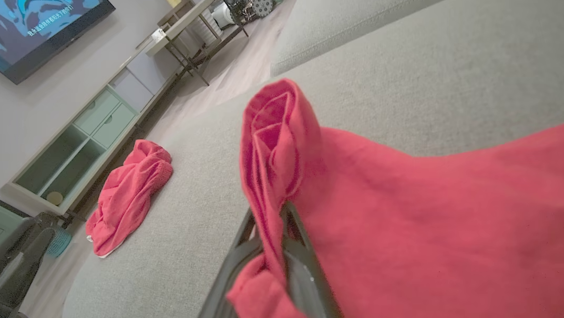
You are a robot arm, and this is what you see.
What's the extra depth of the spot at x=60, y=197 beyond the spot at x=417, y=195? 1.63 m
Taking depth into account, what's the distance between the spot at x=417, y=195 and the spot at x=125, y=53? 3.10 m
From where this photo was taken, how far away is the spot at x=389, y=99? 0.25 m
